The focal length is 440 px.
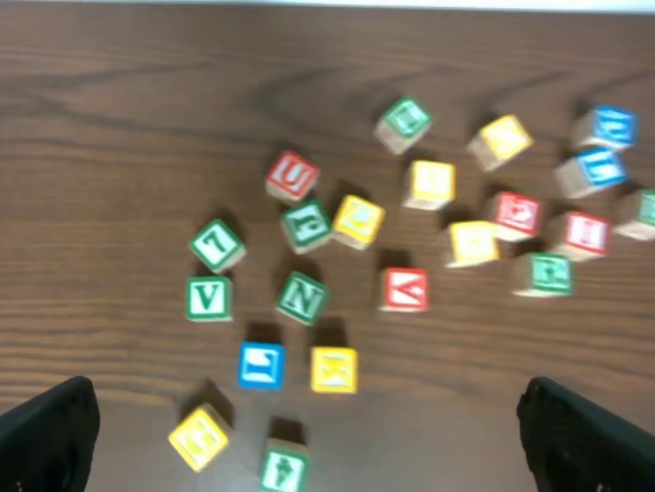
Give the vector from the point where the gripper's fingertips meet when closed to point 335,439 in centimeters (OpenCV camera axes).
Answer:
(1.1, 11.2, 23.9)

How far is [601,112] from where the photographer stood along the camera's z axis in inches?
15.11

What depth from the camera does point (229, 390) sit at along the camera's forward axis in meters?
0.334

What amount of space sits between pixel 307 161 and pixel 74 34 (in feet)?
0.791

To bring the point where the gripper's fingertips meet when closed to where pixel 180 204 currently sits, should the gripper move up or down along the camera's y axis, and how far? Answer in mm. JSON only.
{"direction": "up", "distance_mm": 68}

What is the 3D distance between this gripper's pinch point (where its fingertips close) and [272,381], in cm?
22.5

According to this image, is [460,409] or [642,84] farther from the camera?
[642,84]

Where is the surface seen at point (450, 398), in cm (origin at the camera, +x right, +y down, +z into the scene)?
(9.6, 11.9, 34.9)

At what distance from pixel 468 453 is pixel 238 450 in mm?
175

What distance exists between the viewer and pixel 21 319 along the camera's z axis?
12.94 inches

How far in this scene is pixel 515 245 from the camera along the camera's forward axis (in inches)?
15.04

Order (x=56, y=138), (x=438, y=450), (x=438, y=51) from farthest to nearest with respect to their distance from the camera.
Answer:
(x=438, y=51) > (x=56, y=138) > (x=438, y=450)

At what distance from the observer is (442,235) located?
1.232 ft

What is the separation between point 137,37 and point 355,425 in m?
0.381

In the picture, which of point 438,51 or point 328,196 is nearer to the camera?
point 328,196

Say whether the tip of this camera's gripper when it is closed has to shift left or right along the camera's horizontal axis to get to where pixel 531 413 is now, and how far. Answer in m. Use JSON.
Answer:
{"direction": "right", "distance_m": 0.048}

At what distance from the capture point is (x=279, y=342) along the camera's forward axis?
1.133ft

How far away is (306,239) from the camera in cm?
33.4

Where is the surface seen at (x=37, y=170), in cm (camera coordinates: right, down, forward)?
(-24.2, -6.3, 35.5)

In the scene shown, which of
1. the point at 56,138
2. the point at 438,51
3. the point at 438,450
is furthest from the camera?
the point at 438,51

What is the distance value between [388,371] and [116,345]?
211 mm

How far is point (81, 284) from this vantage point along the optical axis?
0.339m

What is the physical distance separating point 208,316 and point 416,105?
0.256m

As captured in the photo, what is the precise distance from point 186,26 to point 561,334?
42.0 cm

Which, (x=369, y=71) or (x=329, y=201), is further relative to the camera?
(x=369, y=71)

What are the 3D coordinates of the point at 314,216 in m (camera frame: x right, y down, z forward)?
(-0.010, -0.022, 0.337)

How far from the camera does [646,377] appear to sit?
0.369 m
